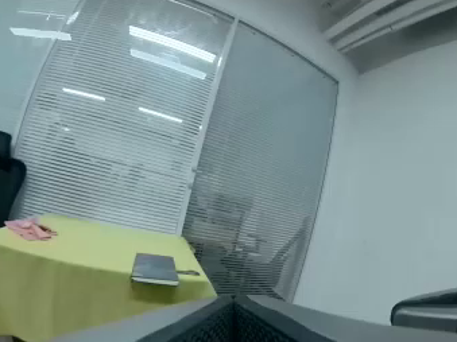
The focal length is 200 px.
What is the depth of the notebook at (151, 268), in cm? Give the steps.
Actual size ≈ 13.3 cm
Edges: (133, 267), (175, 271)
Size in the image = √((175 − 133)² + (271 − 267)²) = 42 px
Depth = focal length × actual size ÷ size in the image = 200 × 13.3 ÷ 42 = 63.3 cm
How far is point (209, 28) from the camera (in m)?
1.187
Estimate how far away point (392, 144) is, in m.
1.376
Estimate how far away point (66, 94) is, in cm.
89.5
